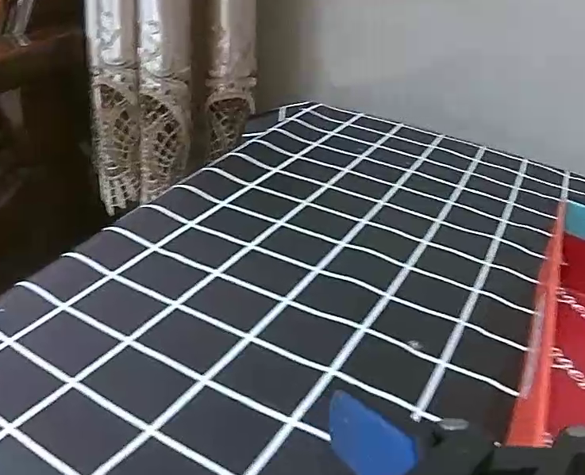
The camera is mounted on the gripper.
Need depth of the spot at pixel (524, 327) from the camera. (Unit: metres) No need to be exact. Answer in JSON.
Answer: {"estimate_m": 0.32}
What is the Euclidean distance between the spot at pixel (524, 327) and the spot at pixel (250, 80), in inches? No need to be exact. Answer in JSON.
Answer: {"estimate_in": 17}
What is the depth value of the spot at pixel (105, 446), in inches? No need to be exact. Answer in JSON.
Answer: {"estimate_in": 9}
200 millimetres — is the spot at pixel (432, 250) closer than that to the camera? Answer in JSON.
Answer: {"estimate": false}
